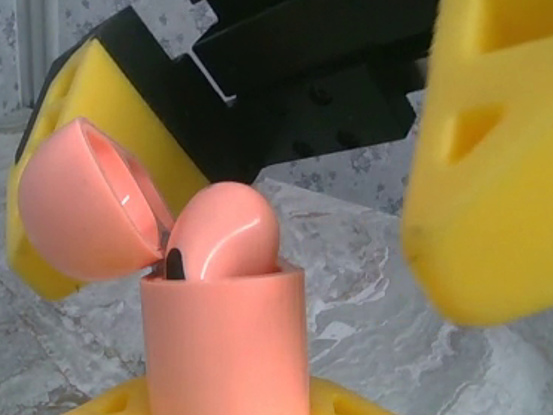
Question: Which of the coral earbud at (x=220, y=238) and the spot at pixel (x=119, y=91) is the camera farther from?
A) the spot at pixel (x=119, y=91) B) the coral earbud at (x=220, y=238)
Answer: A) the spot at pixel (x=119, y=91)

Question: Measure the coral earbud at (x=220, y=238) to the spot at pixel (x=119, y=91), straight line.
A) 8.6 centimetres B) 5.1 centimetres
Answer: A) 8.6 centimetres

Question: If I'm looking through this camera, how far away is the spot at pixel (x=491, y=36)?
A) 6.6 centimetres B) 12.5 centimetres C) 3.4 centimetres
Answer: A) 6.6 centimetres

